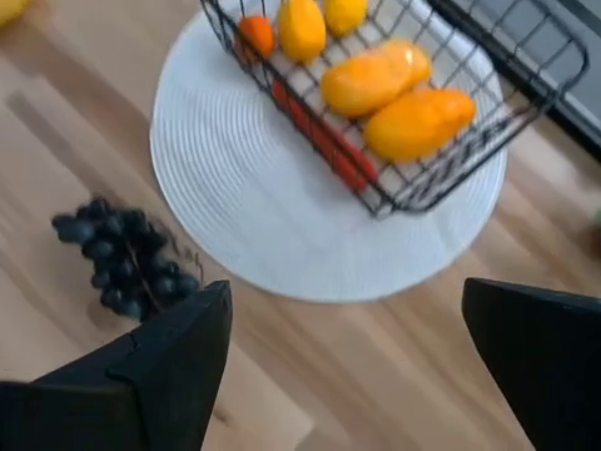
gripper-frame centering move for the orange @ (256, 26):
left by 6.7 cm / up by 10.0 cm
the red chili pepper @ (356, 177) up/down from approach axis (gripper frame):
down by 3.5 cm
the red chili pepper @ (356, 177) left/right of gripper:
right
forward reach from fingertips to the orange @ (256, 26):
34.4 cm
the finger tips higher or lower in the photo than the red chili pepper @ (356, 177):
lower
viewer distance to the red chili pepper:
38.3 cm
